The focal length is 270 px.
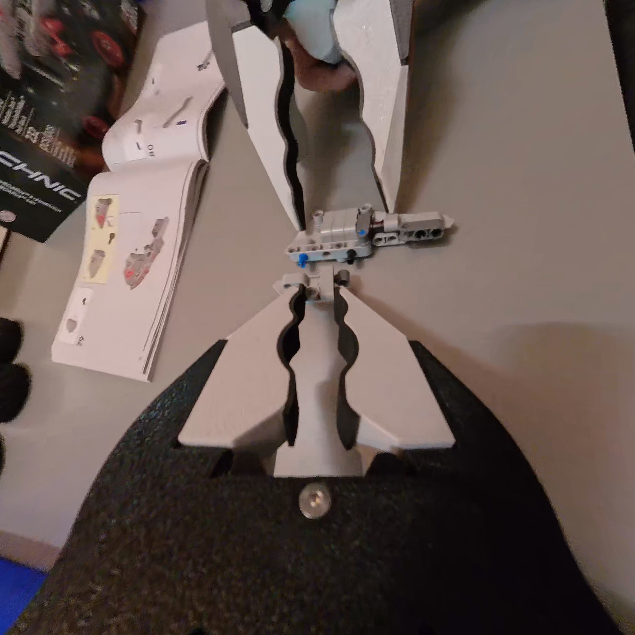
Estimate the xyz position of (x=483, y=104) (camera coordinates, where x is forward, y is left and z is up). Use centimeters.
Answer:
(17.1, -10.7, 13.7)

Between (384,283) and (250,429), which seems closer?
(250,429)

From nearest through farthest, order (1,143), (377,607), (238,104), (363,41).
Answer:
1. (377,607)
2. (363,41)
3. (238,104)
4. (1,143)

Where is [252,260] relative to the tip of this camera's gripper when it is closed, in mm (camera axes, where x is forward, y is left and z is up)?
(50, 50, 29)

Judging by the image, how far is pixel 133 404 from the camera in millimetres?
206

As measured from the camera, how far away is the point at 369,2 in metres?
0.117

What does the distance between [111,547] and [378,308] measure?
14.6 centimetres

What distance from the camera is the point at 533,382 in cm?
13.0

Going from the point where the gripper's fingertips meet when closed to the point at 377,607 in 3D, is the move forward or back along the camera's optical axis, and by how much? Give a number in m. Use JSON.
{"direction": "back", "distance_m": 0.114}

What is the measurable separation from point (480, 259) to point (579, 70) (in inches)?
5.05

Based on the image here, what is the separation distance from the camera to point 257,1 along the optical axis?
0.135 metres

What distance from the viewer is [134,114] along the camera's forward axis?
0.278 m

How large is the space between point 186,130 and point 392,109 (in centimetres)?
19.8

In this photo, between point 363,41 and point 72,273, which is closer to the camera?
point 363,41

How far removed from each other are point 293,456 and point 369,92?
0.200m

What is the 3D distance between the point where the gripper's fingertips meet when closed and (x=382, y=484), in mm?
112

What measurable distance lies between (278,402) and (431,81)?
0.785 ft

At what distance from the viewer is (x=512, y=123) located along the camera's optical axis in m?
0.163

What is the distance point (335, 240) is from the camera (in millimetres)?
169

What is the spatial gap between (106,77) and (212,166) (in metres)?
0.204

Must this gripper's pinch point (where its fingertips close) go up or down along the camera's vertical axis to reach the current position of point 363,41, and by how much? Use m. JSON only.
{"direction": "up", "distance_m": 0.113}

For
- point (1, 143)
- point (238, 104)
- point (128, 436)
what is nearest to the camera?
point (128, 436)

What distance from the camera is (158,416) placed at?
6.9 cm

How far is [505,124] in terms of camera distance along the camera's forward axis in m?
0.164

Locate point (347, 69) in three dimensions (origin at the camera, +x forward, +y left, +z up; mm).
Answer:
(172, -19, 160)

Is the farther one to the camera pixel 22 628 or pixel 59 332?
pixel 59 332

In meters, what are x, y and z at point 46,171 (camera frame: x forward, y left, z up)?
(0.258, 0.262, 0.142)
